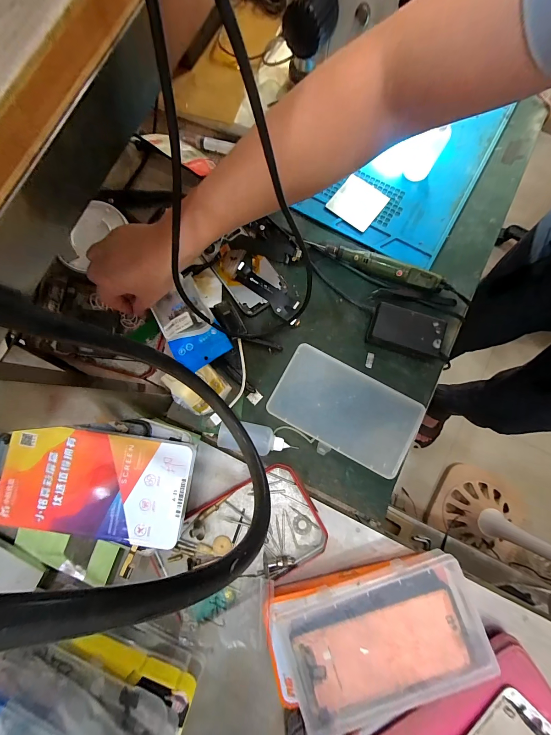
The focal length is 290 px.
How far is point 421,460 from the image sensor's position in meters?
1.087

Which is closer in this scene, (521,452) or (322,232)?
(322,232)

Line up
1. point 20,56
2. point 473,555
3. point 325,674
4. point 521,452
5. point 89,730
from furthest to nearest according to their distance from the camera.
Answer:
1. point 521,452
2. point 473,555
3. point 325,674
4. point 89,730
5. point 20,56

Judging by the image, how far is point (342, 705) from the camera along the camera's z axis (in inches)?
10.47

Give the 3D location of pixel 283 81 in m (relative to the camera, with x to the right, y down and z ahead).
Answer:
(0.010, -0.411, 0.415)

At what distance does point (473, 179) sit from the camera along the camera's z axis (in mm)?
407

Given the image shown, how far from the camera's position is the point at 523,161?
0.414m

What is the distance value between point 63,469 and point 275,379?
9.62 inches

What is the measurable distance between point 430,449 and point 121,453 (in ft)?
3.703

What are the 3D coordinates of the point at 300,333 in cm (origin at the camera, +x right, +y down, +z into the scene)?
(3.3, -4.5, 38.4)

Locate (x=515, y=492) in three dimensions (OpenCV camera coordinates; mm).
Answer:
(846, 442, 1025)

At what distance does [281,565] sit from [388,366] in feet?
0.875

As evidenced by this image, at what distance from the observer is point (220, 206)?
0.258 m

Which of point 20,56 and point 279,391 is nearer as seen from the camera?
point 20,56

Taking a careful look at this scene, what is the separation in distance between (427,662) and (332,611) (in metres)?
0.103

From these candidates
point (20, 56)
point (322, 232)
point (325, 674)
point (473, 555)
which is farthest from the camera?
point (473, 555)

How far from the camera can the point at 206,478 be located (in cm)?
33.3

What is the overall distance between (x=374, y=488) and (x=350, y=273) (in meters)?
0.279

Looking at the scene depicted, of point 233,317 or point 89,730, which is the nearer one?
point 89,730

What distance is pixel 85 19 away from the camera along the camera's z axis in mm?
105

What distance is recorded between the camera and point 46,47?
0.098 m

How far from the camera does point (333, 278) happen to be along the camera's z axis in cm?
39.3
